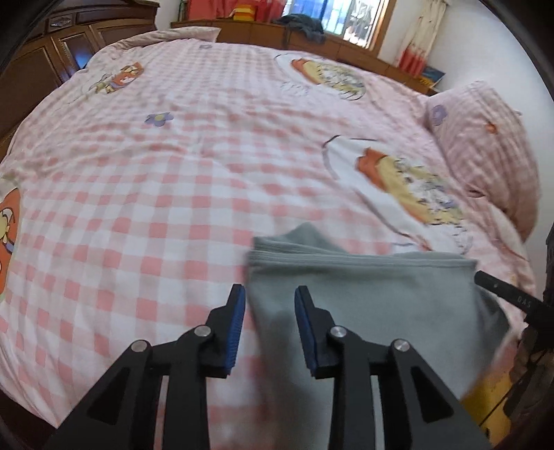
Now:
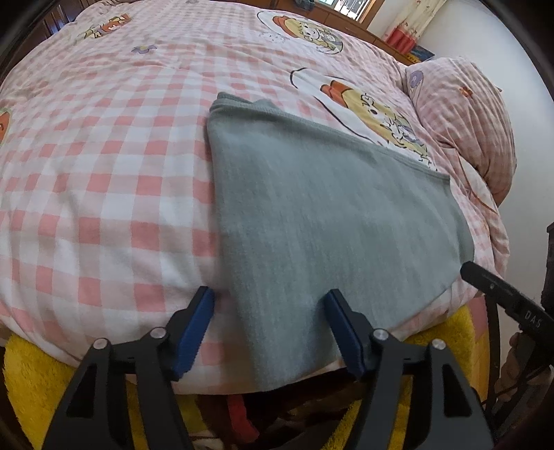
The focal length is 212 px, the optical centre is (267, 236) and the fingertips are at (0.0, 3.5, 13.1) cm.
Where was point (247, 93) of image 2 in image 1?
[284, 203]
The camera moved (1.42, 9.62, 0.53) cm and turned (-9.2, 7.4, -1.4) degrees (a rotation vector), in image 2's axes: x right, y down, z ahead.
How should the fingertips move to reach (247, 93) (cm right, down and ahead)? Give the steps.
Same point in image 1: (284, 203)
Lens distortion: too large to triangulate
Estimated depth ≈ 20.1 cm
Right of the camera ≈ -2.3 cm
Down from the camera ≈ -16.3 cm
From the fingertips = (right, down, depth) - fingertips = (-2.3, -16.3, 20.1) - (0.0, 3.5, 13.1) = (-2.3, -19.8, 7.0) cm
Between the fingers? no
